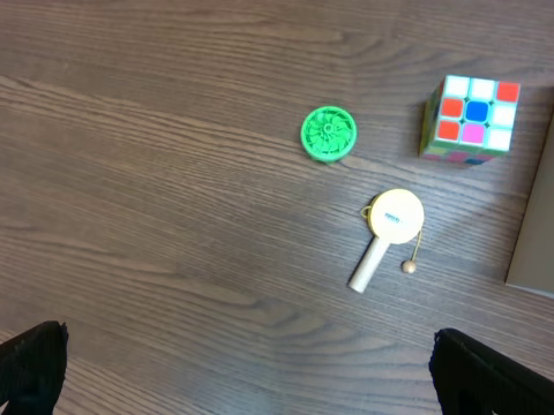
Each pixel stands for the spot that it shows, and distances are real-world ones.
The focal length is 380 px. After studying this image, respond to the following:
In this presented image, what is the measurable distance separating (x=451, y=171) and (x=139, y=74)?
34.1 cm

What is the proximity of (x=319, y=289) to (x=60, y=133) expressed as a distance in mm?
337

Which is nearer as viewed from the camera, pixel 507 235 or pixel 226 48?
pixel 507 235

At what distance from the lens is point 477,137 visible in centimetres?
30.7

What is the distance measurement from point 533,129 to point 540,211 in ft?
0.27

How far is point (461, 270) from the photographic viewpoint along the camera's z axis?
352 mm

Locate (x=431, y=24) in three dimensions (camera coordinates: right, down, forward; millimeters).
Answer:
(151, -180, 377)

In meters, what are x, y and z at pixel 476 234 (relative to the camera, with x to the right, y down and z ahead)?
(0.181, 0.025, 0.354)

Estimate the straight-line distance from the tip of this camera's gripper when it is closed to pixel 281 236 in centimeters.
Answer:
27.9

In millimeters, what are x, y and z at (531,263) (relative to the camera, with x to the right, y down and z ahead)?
(205, 45, 315)

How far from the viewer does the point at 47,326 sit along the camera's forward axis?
0.09 meters

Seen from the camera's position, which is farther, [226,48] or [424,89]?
[226,48]

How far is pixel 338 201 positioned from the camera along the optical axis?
371 millimetres

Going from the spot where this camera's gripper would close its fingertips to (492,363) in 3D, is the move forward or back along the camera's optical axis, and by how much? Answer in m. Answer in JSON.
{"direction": "back", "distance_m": 0.018}

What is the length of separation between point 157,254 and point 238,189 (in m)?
0.11

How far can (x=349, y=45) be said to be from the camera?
385mm

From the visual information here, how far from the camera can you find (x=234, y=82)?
0.40m

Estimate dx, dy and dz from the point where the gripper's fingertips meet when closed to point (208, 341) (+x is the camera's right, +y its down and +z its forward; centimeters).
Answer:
(-6.2, 10.1, 27.7)

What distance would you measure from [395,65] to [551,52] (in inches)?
5.44

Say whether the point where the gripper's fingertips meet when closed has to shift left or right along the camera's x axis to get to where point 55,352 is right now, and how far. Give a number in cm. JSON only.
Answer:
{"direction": "left", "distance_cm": 4.6}

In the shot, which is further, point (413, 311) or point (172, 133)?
point (172, 133)

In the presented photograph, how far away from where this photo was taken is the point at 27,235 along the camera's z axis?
408 mm

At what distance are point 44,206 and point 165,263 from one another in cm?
16.2

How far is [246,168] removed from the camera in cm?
38.4

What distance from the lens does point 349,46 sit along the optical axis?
385 millimetres
